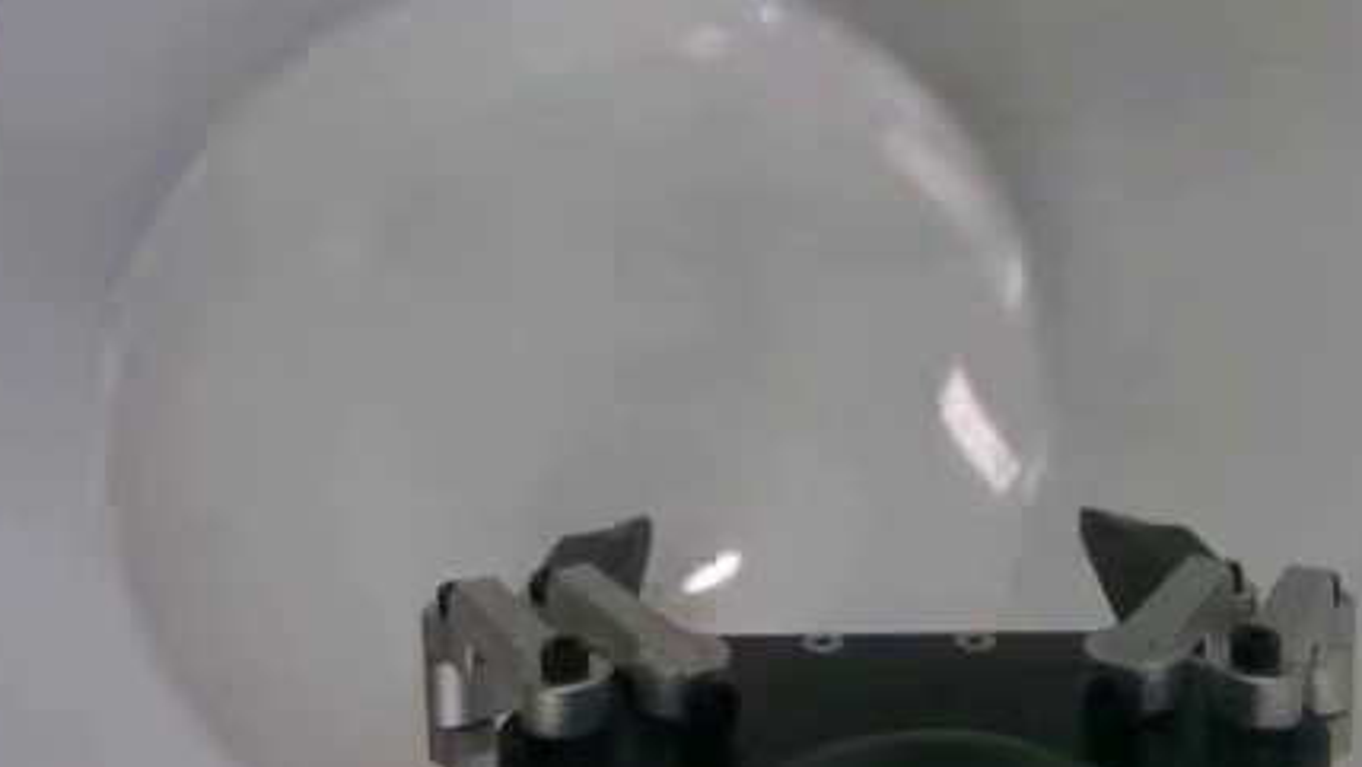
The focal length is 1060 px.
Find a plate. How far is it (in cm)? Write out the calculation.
Location: (533, 332)
Edges: (115, 502), (1003, 206)
Apparent span = sqrt((1003 - 115)**2 + (502 - 206)**2) = 936 px
Physical span ~ 30.3 cm
Depth = focal length * physical span / apparent span = 1060 * 30.3 / 936 = 34.3 cm
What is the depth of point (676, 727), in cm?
14.7
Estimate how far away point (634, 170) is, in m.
0.36
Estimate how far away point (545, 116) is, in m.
0.35
